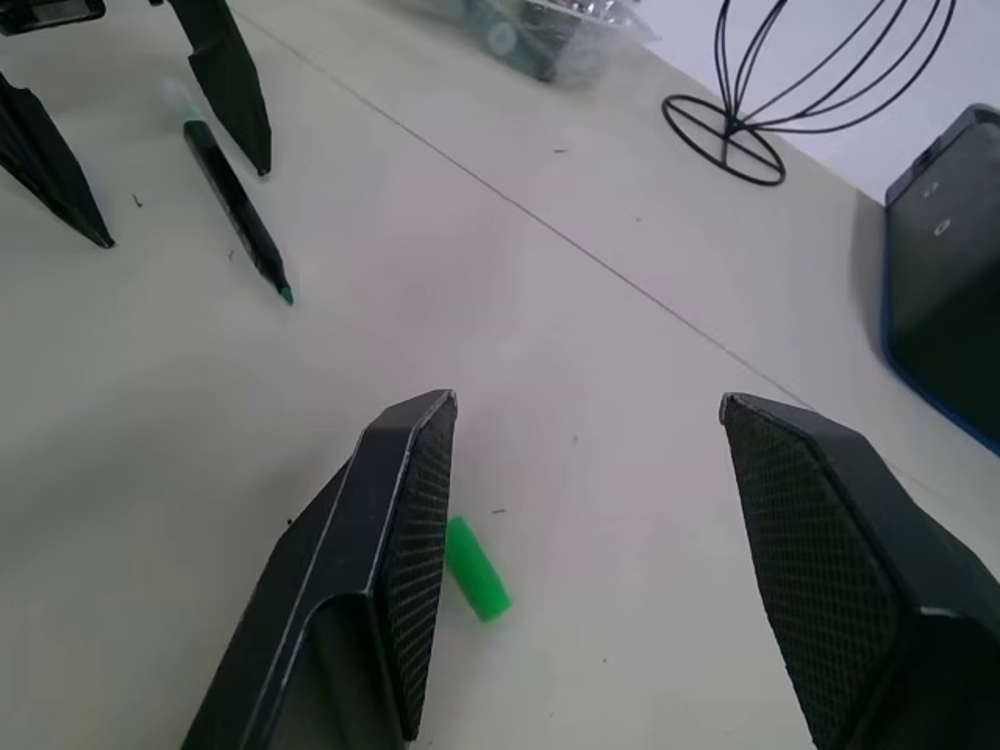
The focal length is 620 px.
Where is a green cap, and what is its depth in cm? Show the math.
Location: (477, 571)
Edge pixels: (453, 577), (488, 556)
Apparent size = √((488 − 453)² + (577 − 556)²) = 41 px
True size ≈ 1.2 cm
Depth = focal length × true size ÷ apparent size = 620 × 1.2 ÷ 41 = 18.1 cm
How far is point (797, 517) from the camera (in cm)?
7.3
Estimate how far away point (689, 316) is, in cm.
34.4
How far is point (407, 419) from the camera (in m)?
0.081
